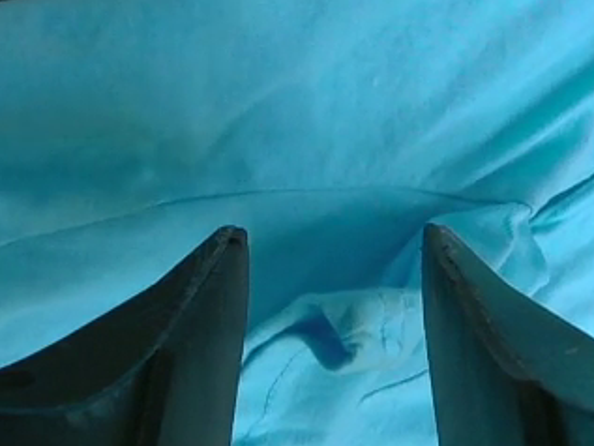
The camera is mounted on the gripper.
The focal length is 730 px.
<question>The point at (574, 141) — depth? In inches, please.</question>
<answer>9.3 in</answer>
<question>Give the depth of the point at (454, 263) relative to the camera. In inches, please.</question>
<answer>4.8 in</answer>
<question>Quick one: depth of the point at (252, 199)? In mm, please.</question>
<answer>175 mm</answer>
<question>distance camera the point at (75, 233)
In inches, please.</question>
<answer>6.1 in</answer>
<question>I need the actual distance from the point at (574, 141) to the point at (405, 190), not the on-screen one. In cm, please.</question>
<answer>7.3 cm</answer>
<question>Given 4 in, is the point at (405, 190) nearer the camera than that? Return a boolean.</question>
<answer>false</answer>
